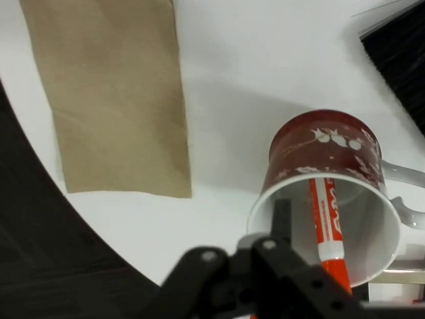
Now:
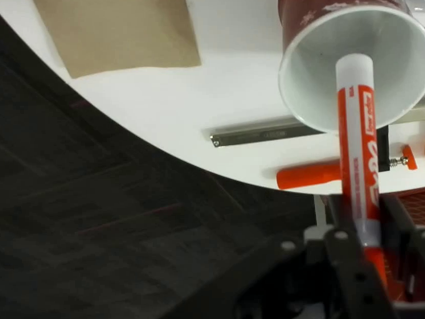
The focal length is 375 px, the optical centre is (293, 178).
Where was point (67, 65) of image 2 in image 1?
[67, 180]
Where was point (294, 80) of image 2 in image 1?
[267, 230]
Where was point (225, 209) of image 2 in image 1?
out of view
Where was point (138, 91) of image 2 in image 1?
[127, 212]
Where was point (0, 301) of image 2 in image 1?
out of view
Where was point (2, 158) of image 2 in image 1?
[2, 244]
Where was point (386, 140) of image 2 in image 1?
[366, 298]
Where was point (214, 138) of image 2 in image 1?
hidden
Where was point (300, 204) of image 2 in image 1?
out of view
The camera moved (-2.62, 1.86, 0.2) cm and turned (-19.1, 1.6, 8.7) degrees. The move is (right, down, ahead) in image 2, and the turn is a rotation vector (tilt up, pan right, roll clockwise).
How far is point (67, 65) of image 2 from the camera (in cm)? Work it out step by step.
Match in image 1: (67, 180)
Lens distortion: small
Corrected for the turn = (67, 180) rotated by (19.1, -1.6, -8.7) degrees = (36, 88)
Disparity in x = 36 − 67 = -31 px
Pixels from centre = 36 − 293 = -257 px
Depth = (focal length × move right − pixels from centre × move ahead) ÷ disparity = (375 × (-2.62) − (-257) × 0.2) ÷ (-31) = (-982.5 − (-51.4)) ÷ (-31) = -931.1 ÷ (-31) = 30.0 cm
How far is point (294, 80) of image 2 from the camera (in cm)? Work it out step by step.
Match in image 1: (267, 230)
Lens distortion: small
Corrected for the turn = (267, 230) rotated by (19.1, -1.6, -8.7) degrees = (255, 108)
Disparity in x = 255 − 294 = -39 px
Pixels from centre = 255 − 293 = -38 px
Depth = (focal length × move right − pixels from centre × move ahead) ÷ disparity = (375 × (-2.62) − (-38) × 0.2) ÷ (-39) = (-982.5 − (-7.6)) ÷ (-39) = -974.9 ÷ (-39) = 25.0 cm
